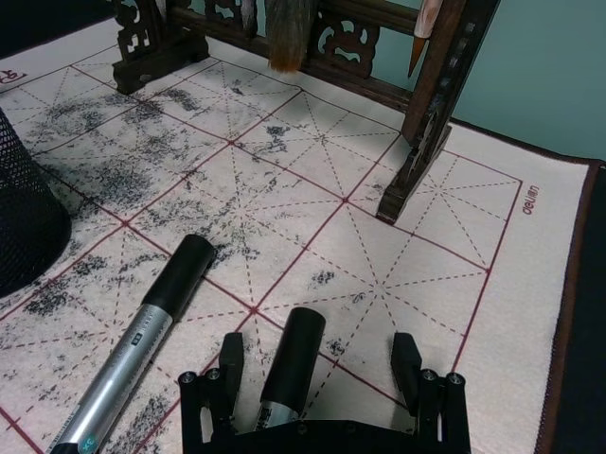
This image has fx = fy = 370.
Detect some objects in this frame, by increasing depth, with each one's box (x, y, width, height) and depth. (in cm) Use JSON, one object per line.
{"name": "silver black marker", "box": [255, 307, 71, 123], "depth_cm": 15.6}
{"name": "silver black marker", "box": [46, 235, 169, 219], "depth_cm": 18.0}
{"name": "black mesh pen holder", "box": [0, 109, 71, 188], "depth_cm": 19.3}
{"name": "brown calligraphy brush", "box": [408, 0, 34, 78], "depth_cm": 19.8}
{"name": "dark wooden brush stand", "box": [113, 0, 386, 223], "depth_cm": 23.3}

